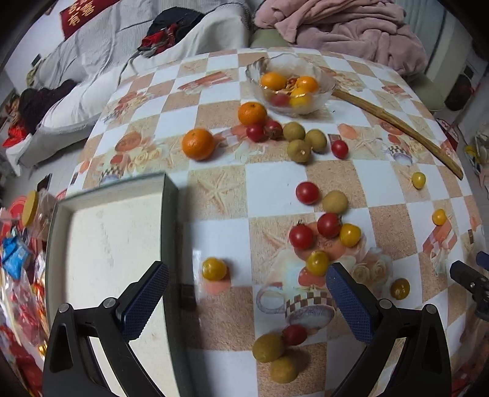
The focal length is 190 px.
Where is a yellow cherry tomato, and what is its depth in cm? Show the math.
Position in the image: (214, 268)
Opposite edges: (202, 268), (228, 270)
Span in pixels = √((228 − 202)² + (270 − 268)²) = 26 px
Physical span ≈ 2.2 cm
Depth = focal length × physical span ÷ span in pixels = 190 × 2.2 ÷ 26 = 16.1 cm
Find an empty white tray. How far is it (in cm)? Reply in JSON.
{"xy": [112, 231], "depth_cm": 18.3}
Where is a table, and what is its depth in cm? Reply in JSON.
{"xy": [275, 180], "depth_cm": 19.8}
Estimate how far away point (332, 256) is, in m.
0.163
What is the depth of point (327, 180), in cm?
19.4
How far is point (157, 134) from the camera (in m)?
0.243
